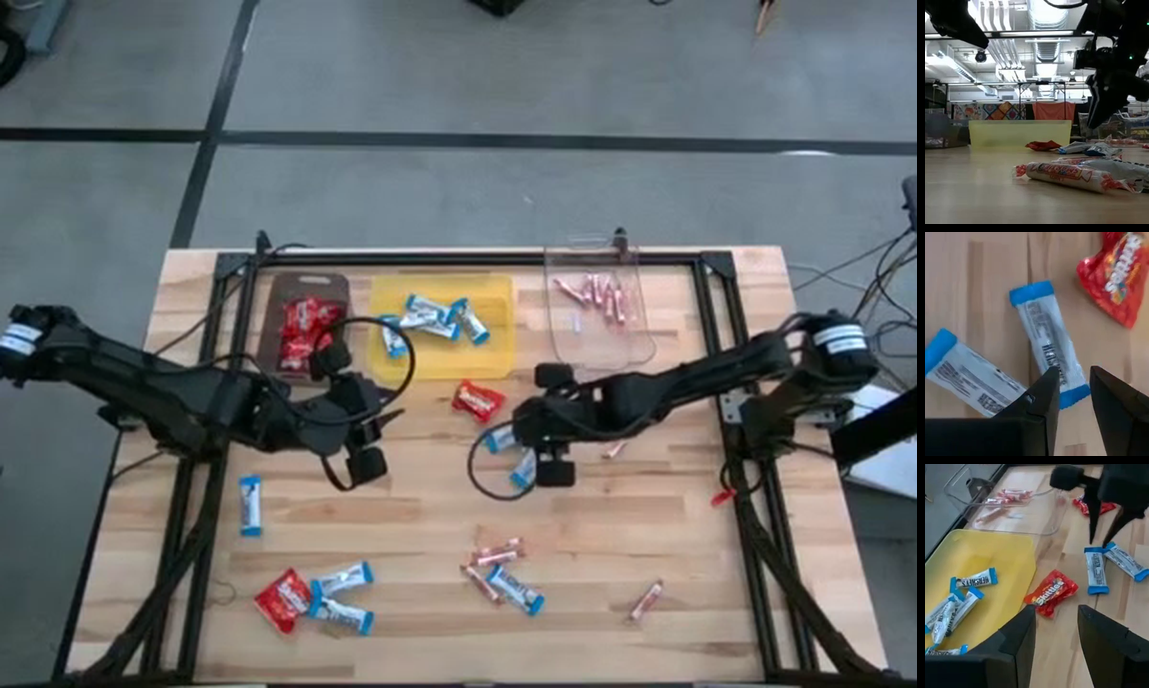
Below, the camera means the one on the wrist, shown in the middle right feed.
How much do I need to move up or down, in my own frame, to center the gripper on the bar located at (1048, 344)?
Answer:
0.5 cm up
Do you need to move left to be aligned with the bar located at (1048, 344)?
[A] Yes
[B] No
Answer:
A
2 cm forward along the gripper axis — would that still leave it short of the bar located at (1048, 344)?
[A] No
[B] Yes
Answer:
B
